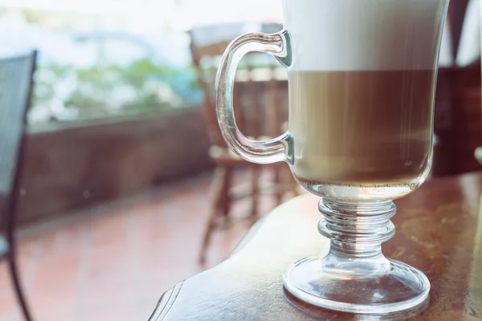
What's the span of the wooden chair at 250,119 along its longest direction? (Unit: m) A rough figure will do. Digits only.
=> 0.9
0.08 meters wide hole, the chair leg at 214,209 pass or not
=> yes
